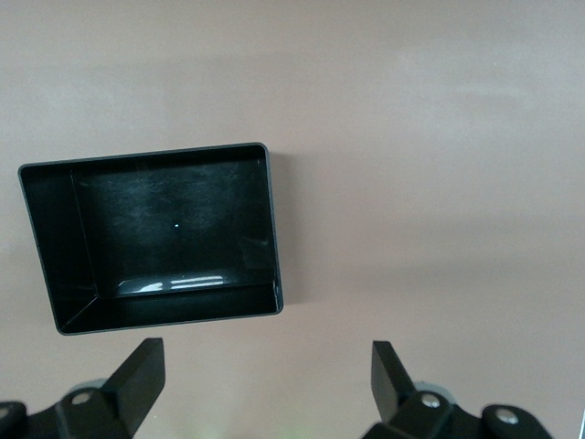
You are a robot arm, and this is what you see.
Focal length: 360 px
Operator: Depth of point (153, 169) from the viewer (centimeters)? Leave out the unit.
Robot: 54.9
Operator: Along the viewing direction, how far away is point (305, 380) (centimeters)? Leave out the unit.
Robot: 62.9
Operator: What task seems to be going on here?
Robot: The gripper may be about to pick up the tray or put something in it, but no clear action is visible yet.
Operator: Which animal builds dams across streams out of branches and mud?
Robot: The beaver
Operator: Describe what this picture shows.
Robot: An empty black rectangular tray sits on a plain beige surface, with dark gripper fingers at the bottom edge of the view.
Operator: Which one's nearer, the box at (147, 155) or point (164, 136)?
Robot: box at (147, 155)
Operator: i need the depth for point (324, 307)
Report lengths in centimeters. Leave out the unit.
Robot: 60.4
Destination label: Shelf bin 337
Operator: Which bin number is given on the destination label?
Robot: Bin 337
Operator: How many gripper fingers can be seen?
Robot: Two gripper fingers can be seen.
